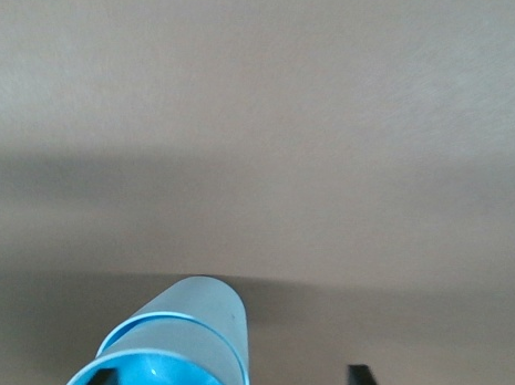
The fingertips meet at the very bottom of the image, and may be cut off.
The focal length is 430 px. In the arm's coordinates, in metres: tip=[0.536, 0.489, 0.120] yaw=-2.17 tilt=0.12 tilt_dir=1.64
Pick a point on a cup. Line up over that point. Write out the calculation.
Cup: at (189, 340)
Spot straight below the gripper: (235, 375)
Offset right in the image ≈ -0.018 m
Offset up in the image ≈ 0.011 m
Image right, in the arm's axes = (cos(yaw), sin(yaw)) = (cos(-2.17), sin(-2.17)) = (-0.564, -0.826)
Image up, in the arm's axes = (-sin(yaw), cos(yaw)) = (0.826, -0.564)
Move = offset right × image right + offset up × image up = -0.018 × (-0.564, -0.826) + 0.011 × (0.826, -0.564) = (0.019, 0.009) m
New position = tip + move = (0.536, 0.489) + (0.019, 0.009) = (0.555, 0.498) m
Length of the move = √(0.019² + 0.009²) = 0.021 m
Already lined up (within 0.02 m)? 0.021 ≥ 0.02, so no
